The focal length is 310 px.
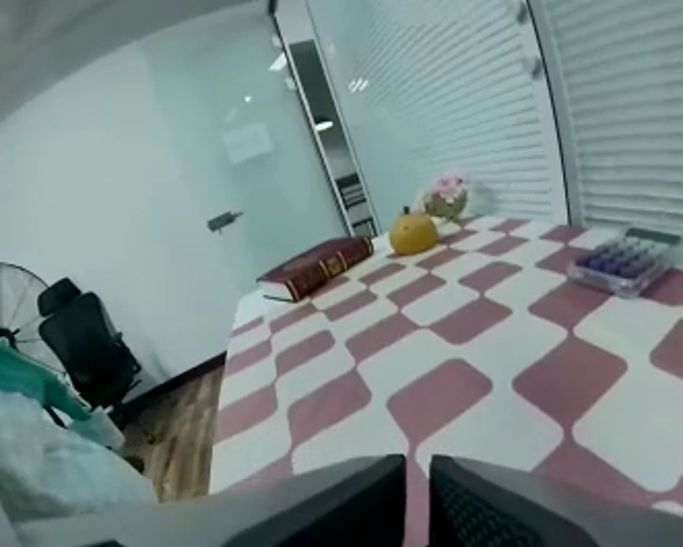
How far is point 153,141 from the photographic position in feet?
6.510

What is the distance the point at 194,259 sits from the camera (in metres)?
2.160

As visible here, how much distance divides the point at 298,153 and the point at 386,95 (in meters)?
1.361

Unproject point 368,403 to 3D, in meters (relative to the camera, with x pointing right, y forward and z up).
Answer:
(0.021, 0.263, -0.116)

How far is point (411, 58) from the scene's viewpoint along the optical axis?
2.399ft

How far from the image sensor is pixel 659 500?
3.16 inches

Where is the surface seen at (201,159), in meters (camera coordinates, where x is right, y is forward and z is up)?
(-0.951, 2.060, 0.757)

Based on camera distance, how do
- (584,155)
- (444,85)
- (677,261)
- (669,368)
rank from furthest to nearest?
(444,85) > (584,155) > (677,261) > (669,368)

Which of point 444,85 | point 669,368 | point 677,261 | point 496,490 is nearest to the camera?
point 496,490

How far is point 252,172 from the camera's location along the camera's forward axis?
2.133 meters

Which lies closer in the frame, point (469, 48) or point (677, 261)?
point (677, 261)

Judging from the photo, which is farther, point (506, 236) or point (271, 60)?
point (271, 60)

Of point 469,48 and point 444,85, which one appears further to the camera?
point 444,85

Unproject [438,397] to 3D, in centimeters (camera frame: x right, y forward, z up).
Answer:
(7.7, 23.2, -10.1)

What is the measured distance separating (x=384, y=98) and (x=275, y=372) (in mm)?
922

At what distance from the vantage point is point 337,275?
64.7 cm

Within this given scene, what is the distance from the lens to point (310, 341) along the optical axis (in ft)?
1.396

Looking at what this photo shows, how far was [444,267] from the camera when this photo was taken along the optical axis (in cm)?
47.7

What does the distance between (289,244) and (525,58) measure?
1975 millimetres

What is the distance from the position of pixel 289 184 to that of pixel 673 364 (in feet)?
7.420

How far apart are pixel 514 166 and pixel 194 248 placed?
2.092 meters

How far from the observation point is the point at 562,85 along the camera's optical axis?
37.8cm

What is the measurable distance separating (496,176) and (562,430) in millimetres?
592
